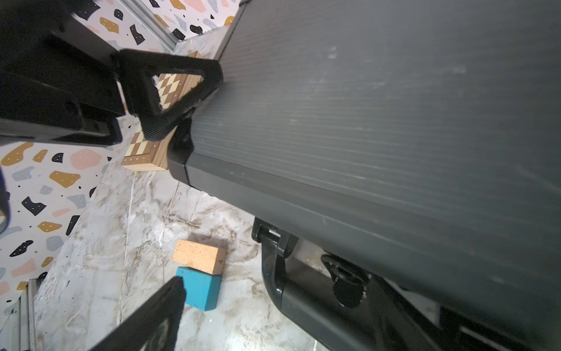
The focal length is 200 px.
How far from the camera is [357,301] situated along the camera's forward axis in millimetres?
125

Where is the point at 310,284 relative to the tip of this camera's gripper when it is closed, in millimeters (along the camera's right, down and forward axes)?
(29, 37, 72)

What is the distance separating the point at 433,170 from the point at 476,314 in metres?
0.041

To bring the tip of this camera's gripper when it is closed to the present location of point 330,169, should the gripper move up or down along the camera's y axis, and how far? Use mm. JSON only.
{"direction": "up", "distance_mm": 53}

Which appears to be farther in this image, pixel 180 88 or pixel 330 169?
pixel 180 88

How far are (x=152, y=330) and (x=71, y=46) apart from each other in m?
0.142

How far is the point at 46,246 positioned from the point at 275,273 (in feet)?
2.396

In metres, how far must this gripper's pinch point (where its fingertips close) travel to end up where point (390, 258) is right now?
0.053

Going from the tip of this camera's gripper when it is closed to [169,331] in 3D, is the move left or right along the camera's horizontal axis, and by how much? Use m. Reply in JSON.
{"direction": "left", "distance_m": 0.046}

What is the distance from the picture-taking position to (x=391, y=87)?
8.5 cm

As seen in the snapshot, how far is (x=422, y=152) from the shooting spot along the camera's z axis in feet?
0.231

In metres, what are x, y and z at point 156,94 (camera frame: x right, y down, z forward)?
(-0.098, -0.061, 0.160)

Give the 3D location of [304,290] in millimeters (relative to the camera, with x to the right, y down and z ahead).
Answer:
(22, 84, 153)

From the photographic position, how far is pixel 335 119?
9.4 centimetres

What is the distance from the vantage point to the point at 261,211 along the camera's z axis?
10.6cm

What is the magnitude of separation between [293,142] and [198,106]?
0.106 m

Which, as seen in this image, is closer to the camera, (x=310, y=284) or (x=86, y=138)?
(x=86, y=138)

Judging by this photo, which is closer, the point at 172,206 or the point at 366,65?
the point at 366,65

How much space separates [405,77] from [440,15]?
32mm

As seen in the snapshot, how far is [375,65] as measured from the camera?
0.307ft

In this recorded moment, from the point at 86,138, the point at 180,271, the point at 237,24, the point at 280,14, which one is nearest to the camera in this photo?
the point at 86,138

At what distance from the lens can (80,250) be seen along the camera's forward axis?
0.425m

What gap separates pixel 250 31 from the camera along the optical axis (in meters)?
0.169

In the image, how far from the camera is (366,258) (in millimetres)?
73

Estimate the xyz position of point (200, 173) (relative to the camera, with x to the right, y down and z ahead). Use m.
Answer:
(-0.052, 0.000, 0.135)

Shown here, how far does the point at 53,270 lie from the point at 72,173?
22.9cm

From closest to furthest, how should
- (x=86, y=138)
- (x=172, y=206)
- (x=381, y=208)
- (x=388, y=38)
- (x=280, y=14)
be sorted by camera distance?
(x=381, y=208)
(x=388, y=38)
(x=86, y=138)
(x=280, y=14)
(x=172, y=206)
